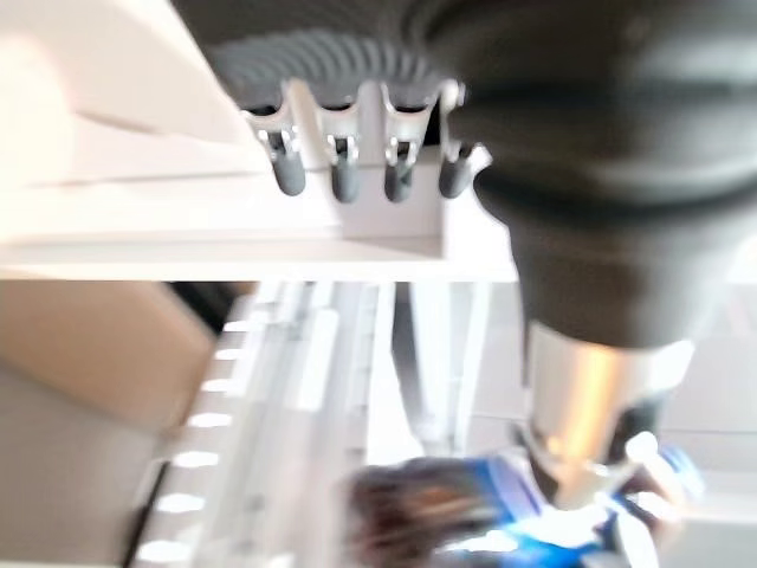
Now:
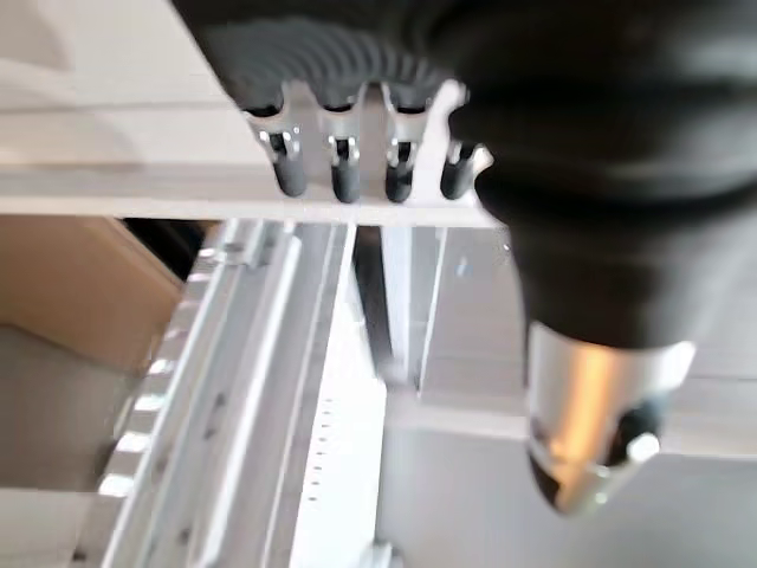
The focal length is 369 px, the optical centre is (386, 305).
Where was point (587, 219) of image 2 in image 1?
on the gripper
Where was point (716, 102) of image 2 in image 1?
on the gripper
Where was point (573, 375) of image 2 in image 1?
on the gripper
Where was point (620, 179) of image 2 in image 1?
on the gripper
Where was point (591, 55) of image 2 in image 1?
on the gripper
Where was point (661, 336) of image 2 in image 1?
on the gripper
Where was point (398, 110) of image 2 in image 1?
on the gripper
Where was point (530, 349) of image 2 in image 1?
on the gripper
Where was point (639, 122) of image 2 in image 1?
on the gripper
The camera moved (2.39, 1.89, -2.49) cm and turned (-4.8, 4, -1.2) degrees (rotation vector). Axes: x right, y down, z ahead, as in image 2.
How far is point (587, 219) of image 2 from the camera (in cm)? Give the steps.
Match in image 1: it moves with the camera, so can't triangulate
Depth ≈ 5.3 cm
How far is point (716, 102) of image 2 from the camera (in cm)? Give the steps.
Match in image 1: it moves with the camera, so can't triangulate
Depth ≈ 4.2 cm
